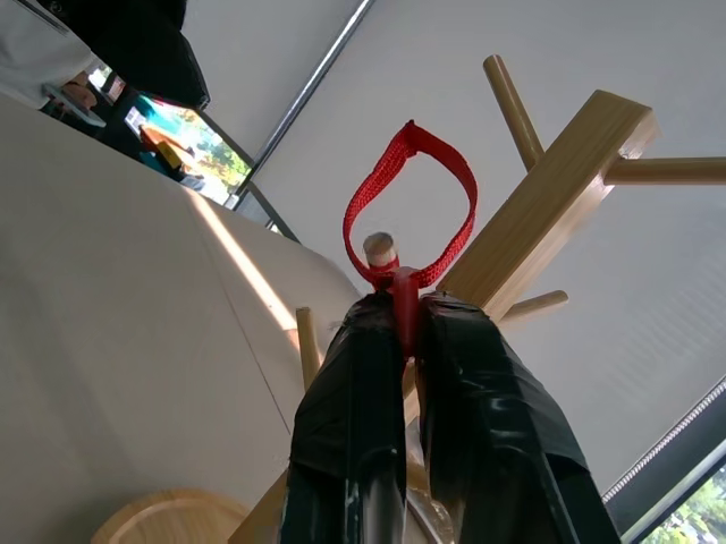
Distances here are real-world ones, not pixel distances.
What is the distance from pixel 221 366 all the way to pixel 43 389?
5.84 inches

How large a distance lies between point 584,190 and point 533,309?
0.151 feet

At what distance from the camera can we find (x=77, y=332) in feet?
0.979

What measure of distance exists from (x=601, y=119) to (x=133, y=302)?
14.04 inches

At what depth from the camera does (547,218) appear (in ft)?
0.497

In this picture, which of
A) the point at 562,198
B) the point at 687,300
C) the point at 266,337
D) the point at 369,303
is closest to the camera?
the point at 369,303

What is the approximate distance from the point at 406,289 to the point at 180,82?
0.137m

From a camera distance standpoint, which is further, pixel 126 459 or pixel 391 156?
pixel 126 459

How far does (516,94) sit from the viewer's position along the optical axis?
18.3 centimetres

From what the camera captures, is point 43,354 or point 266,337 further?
point 266,337

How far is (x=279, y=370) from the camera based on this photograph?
17.56 inches

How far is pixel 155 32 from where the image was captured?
0.562 feet

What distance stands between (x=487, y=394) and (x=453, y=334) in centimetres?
1.3

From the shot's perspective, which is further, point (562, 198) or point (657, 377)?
point (657, 377)

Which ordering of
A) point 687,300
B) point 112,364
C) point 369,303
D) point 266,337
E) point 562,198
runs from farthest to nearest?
point 687,300, point 266,337, point 112,364, point 562,198, point 369,303

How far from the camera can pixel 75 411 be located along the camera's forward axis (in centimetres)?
25.1

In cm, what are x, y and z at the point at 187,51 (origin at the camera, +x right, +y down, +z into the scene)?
(-6.5, -8.5, 17.2)

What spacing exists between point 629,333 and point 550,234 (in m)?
0.775

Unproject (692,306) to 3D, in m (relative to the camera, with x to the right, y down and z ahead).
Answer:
(0.583, 0.061, 0.769)

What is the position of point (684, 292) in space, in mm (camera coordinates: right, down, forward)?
(573, 37, 774)

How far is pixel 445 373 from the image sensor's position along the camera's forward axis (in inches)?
2.67

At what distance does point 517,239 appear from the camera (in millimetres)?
153

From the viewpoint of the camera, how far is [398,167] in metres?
0.103
